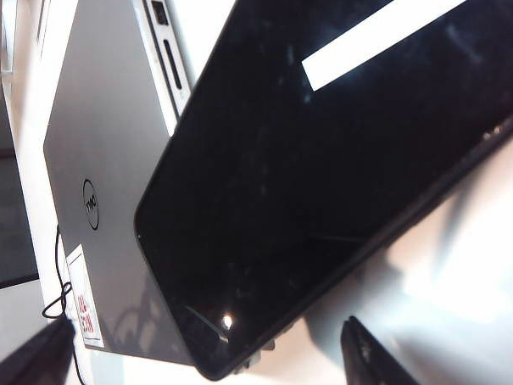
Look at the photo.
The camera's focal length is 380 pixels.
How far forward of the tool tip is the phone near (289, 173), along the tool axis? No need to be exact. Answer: 3 centimetres forward.
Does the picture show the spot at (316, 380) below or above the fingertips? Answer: In the picture, the spot at (316, 380) is below the fingertips.
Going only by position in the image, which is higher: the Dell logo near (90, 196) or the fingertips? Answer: The Dell logo near (90, 196) is higher in the image.
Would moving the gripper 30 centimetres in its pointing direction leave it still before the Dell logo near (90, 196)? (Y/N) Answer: N
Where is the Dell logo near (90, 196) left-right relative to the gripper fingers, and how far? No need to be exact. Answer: 11 centimetres to the left to line up with the Dell logo near (90, 196).
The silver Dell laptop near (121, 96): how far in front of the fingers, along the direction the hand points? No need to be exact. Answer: The silver Dell laptop near (121, 96): 14 centimetres.
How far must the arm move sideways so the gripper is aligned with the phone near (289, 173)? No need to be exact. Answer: About 2 centimetres to the right.
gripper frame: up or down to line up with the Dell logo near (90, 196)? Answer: In the end effector's frame, pointing straight at the Dell logo near (90, 196) requires the gripper to move down.
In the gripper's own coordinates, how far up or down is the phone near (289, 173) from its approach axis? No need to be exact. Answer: In the gripper's frame, the vertical correction needed to align with the phone near (289, 173) is 3 centimetres up.
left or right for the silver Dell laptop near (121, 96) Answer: Looks like left.
